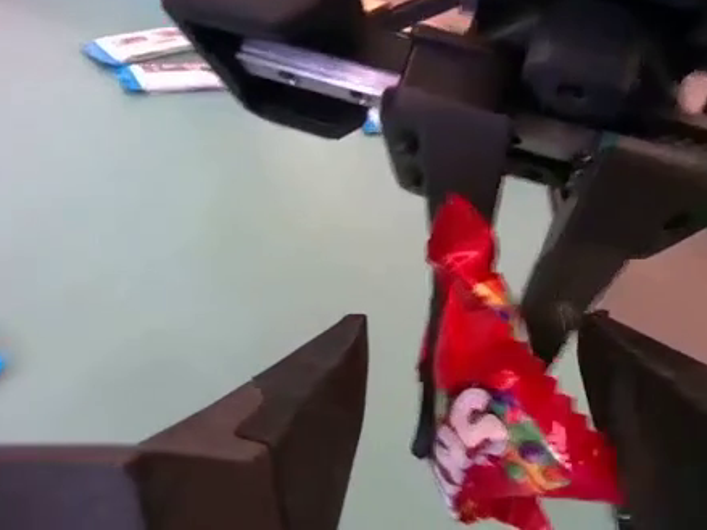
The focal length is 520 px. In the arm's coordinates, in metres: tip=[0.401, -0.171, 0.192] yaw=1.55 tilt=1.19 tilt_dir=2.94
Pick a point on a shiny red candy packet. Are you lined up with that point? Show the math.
Shiny red candy packet: pixel (496, 418)
Where the gripper would land if lowered straight down: (476, 335)
Offset right in the image ≈ 0.000 m
Offset up in the image ≈ -0.021 m
Image right, in the arm's axes = (cos(yaw), sin(yaw)) = (cos(1.55), sin(1.55)) = (0.021, 1.000)
Image up, in the arm's axes = (-sin(yaw), cos(yaw)) = (-1.000, 0.021)
Move = offset right × image right + offset up × image up = 0.000 × (0.021, 1.000) + (-0.021) × (-1.000, 0.021) = (0.021, 0.000) m
Goal = tip + move = (0.401, -0.171) + (0.021, 0.000) = (0.422, -0.171) m
Distance to move = √(0.021² + 0.000²) = 0.021 m
Lined up (within 0.02 m)? 0.021 ≥ 0.02, so no
